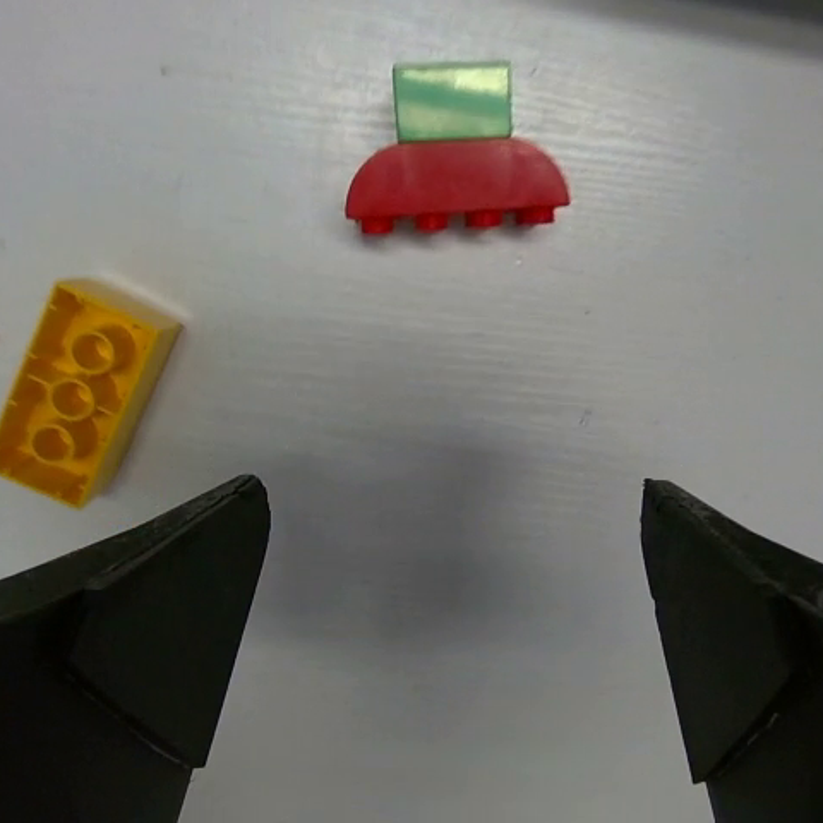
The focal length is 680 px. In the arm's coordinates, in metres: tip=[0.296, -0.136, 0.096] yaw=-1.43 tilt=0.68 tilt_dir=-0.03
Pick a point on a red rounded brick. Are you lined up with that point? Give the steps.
Red rounded brick: at (456, 186)
Where the gripper would land, going straight down: (428, 412)
Offset right in the picture ≈ 0.007 m
Offset up in the picture ≈ 0.071 m
Picture right, in the arm's axes = (cos(yaw), sin(yaw)) = (cos(-1.43), sin(-1.43)) = (0.140, -0.990)
Picture up, in the arm's axes = (-sin(yaw), cos(yaw)) = (0.990, 0.140)
Move = offset right × picture right + offset up × picture up = 0.007 × (0.140, -0.990) + 0.071 × (0.990, 0.140) = (0.071, 0.003) m
Target = tip + move = (0.296, -0.136) + (0.071, 0.003) = (0.367, -0.133) m
Distance to move = √(0.071² + 0.003²) = 0.071 m
Lined up (within 0.02 m)? 0.071 ≥ 0.02, so no
